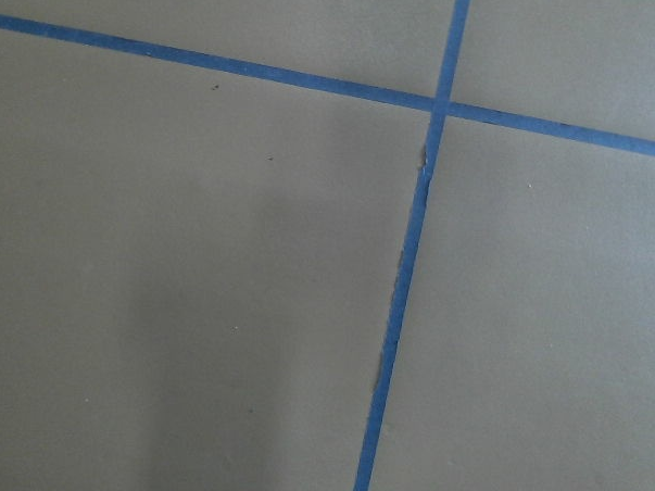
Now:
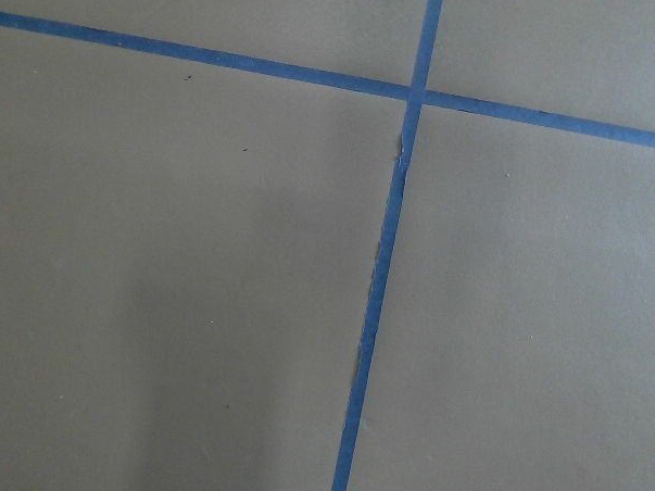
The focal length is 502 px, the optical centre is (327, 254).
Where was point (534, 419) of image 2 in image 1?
[553, 427]
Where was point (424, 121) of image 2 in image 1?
[447, 132]
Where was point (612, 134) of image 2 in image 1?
[632, 146]
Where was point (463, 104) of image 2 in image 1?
[486, 116]
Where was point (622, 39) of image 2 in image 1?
[644, 53]
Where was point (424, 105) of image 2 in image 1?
[447, 117]
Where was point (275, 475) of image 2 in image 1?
[298, 478]
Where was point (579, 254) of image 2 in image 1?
[599, 265]
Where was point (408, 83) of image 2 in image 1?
[433, 94]
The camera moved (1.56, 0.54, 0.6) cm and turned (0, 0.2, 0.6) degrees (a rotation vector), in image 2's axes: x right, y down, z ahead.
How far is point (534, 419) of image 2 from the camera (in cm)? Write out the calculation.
Match in image 1: (553, 427)
Lens distortion: small
Without the rotation = (553, 427) rotated by (0, -0.2, -0.6) degrees = (553, 424)
Disparity in x = 553 - 534 = 19 px
Pixels from centre = 553 - 327 = 226 px
Depth = (focal length * move right - pixels from centre * move ahead) / disparity = (502 * 1.56 - 226 * 0.6) / 19 = (783.12 - 135.6) / 19 = 647.52 / 19 = 34.1 cm
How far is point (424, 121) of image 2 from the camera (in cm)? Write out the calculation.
Match in image 1: (447, 132)
Lens distortion: small
Without the rotation = (447, 132) rotated by (0, -0.2, -0.6) degrees = (444, 131)
Disparity in x = 444 - 424 = 20 px
Pixels from centre = 444 - 327 = 117 px
Depth = (focal length * move right - pixels from centre * move ahead) / disparity = (502 * 1.56 - 117 * 0.6) / 20 = (783.12 - 70.2) / 20 = 712.92 / 20 = 35.6 cm
